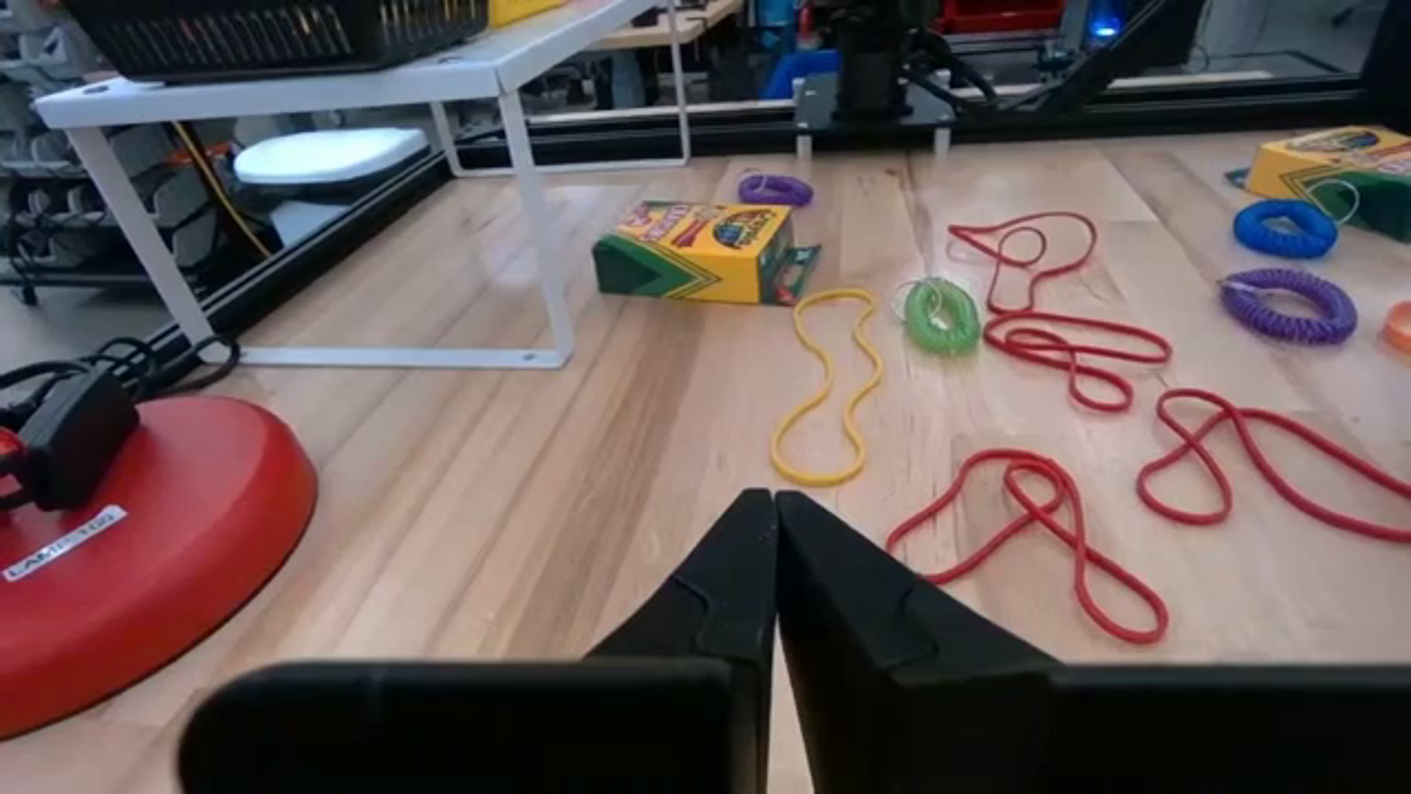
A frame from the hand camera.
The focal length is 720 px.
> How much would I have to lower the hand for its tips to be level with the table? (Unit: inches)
about 3.9 inches
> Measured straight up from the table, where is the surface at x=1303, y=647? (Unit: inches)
about 0.0 inches
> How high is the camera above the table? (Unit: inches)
about 7.1 inches
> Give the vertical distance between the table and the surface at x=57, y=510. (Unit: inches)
about 1.2 inches
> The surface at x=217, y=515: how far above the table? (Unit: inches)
about 1.0 inches
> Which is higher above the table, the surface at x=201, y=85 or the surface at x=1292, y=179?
the surface at x=201, y=85
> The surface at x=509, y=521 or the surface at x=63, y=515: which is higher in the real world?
the surface at x=63, y=515
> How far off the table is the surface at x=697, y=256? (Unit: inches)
about 1.0 inches
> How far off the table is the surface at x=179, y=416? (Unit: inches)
about 1.1 inches
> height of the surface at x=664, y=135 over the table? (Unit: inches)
about 0.8 inches
